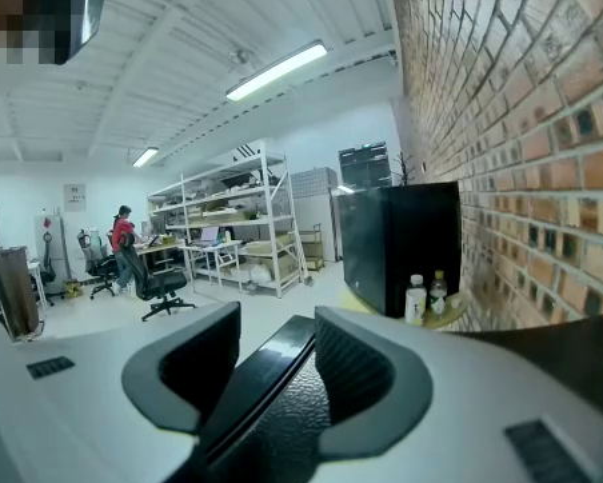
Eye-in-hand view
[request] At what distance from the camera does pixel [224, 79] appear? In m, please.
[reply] In this image, the depth of pixel [224, 79] is roughly 1.96 m.
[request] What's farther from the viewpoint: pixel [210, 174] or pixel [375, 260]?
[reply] Of the pair pixel [210, 174] and pixel [375, 260], the one farther out is pixel [210, 174].
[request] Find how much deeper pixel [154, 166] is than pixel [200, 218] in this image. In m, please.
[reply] The additional distance from the camera to pixel [154, 166], beyond pixel [200, 218], is 0.63 m.
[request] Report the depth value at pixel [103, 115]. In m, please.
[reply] In this image, the depth of pixel [103, 115] is roughly 1.64 m.
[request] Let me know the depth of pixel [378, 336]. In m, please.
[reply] The depth of pixel [378, 336] is 0.07 m.
